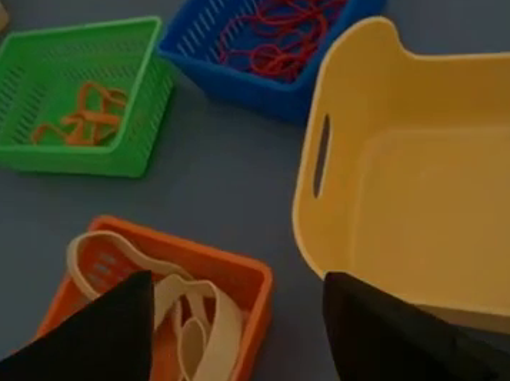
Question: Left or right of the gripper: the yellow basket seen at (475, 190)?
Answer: Right

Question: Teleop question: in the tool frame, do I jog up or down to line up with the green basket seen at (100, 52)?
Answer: Up

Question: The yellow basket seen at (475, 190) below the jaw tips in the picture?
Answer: No

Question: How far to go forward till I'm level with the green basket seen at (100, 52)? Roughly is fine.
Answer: Around 29 centimeters

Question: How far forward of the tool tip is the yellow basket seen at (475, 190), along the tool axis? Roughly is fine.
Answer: Around 14 centimeters

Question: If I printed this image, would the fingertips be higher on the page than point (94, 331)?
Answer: Yes

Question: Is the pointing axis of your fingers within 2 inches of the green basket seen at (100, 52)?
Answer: No

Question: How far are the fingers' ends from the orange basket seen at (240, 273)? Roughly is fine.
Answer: Around 12 centimeters

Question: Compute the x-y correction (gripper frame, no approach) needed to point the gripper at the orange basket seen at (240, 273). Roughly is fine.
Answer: 1 centimeter to the right, then 6 centimeters down

